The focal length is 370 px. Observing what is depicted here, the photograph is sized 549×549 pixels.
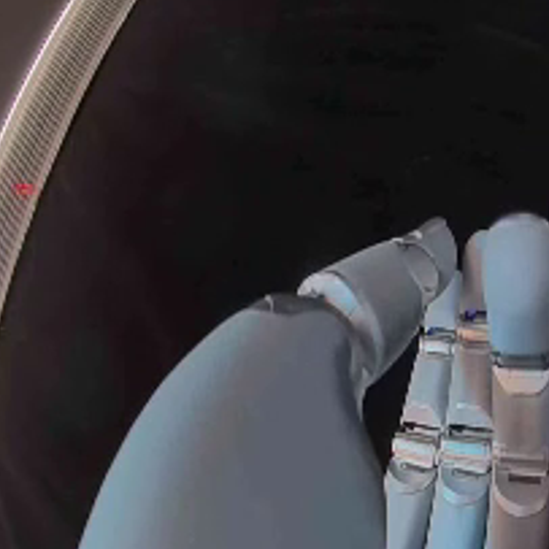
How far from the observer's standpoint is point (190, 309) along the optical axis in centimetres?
80.3

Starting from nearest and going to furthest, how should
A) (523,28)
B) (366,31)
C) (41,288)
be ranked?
(523,28), (366,31), (41,288)

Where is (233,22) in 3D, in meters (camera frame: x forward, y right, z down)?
(1.066, -0.144, -0.621)

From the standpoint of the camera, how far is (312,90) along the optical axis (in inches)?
32.13

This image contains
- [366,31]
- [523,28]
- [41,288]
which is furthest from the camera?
[41,288]

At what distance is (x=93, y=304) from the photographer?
0.993 m

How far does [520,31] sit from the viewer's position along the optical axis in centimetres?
61.6

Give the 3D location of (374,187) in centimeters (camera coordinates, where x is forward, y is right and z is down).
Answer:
(66.6, 18.2, -13.4)

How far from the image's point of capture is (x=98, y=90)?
140.3cm

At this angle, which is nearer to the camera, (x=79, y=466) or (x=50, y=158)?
(x=79, y=466)

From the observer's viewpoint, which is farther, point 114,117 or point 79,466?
point 114,117

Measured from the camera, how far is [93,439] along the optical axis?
34.10 inches

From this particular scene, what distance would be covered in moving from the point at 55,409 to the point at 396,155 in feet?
3.460

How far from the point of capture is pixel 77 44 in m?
1.481

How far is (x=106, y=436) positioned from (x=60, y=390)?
0.257 metres

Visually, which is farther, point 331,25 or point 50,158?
point 50,158

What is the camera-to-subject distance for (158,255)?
2.968ft

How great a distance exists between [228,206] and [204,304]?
0.182m

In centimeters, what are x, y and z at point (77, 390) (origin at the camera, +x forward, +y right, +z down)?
(94.1, -56.3, 23.3)

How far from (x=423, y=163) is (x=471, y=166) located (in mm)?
90

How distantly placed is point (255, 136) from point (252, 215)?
171 millimetres

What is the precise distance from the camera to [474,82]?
2.067ft

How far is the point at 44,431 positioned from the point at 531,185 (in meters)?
1.330
